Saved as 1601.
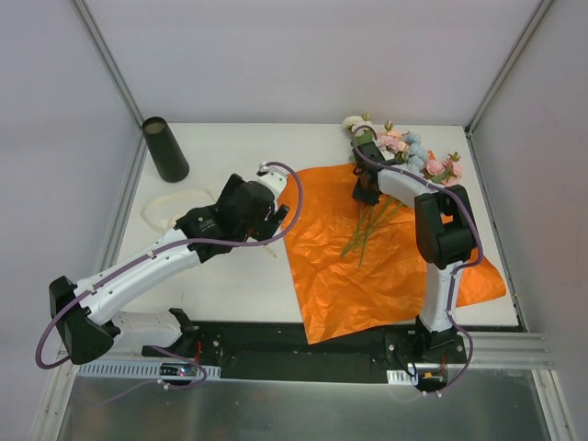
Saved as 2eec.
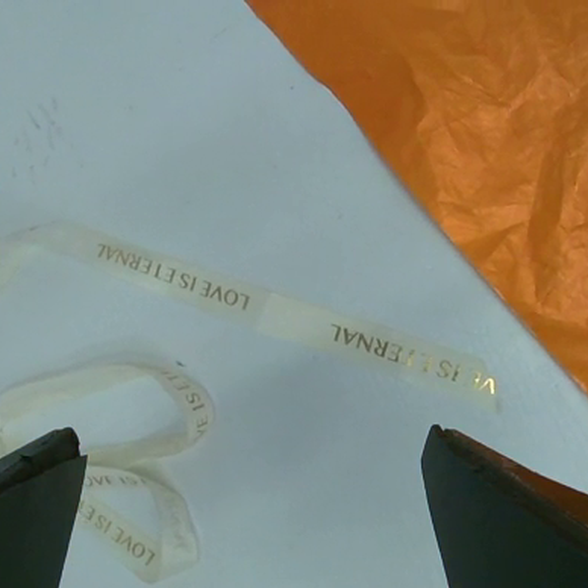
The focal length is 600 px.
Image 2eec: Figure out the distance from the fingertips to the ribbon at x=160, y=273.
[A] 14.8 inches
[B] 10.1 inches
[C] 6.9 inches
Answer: [B]
